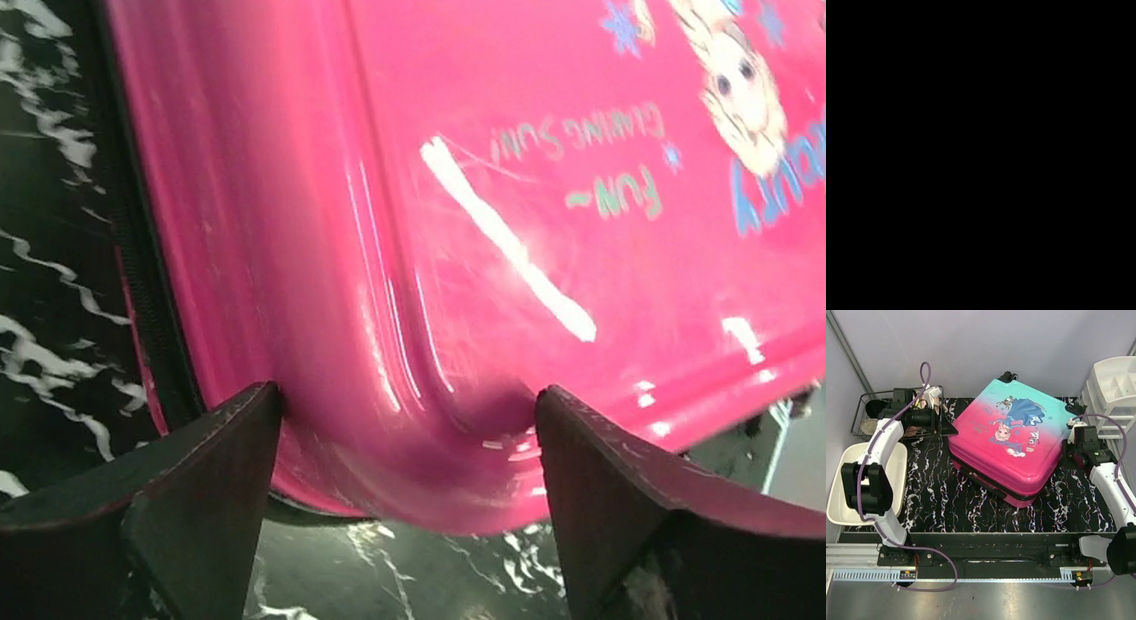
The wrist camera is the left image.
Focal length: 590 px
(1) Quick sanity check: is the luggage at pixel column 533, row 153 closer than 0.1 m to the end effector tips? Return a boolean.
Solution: True
